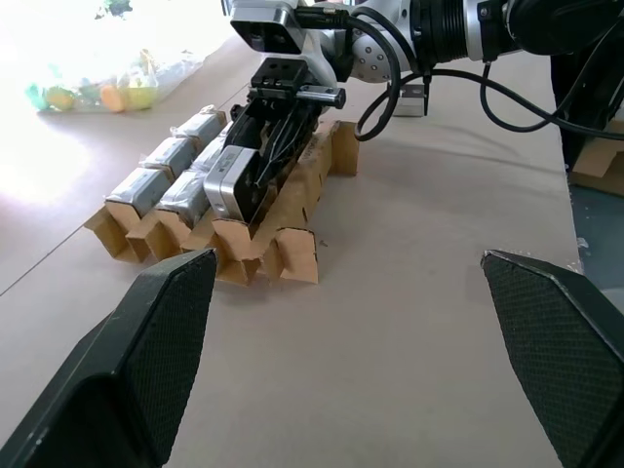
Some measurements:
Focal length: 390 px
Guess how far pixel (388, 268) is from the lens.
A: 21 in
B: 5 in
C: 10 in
C

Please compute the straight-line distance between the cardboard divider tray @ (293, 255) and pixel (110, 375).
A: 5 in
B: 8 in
B

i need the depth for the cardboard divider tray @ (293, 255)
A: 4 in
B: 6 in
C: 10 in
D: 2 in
C

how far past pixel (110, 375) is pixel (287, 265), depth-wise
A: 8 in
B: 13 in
A

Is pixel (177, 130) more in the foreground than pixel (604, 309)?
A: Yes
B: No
B

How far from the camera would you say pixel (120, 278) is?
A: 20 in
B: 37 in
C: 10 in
C

